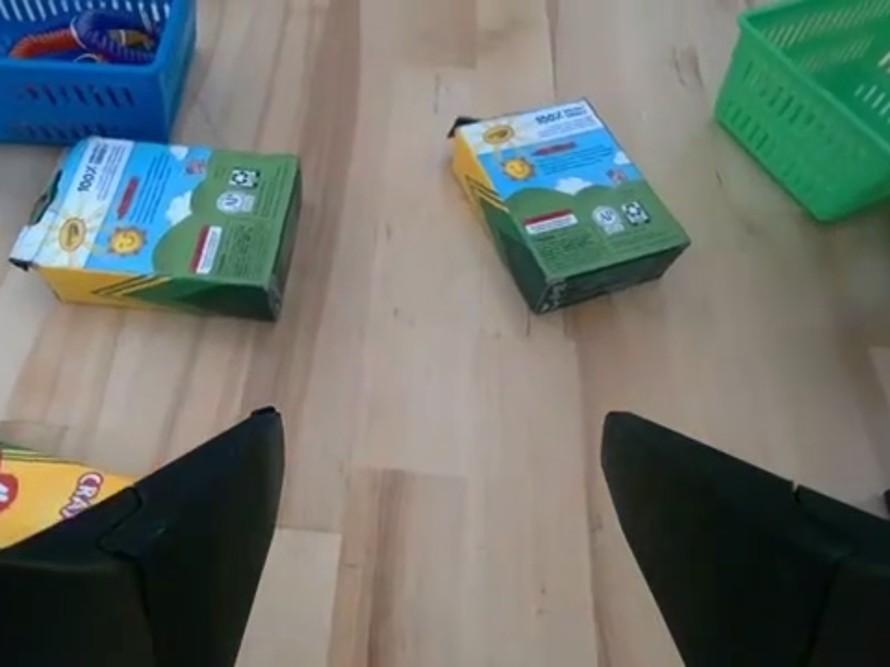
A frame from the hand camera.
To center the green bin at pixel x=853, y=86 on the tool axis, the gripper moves 0.272 m right and 0.077 m up.
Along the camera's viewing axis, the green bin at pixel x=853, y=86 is 0.365 m out.
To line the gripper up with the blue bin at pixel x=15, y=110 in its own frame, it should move 0.187 m left and 0.061 m up.
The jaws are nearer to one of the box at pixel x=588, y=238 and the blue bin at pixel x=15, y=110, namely the box.
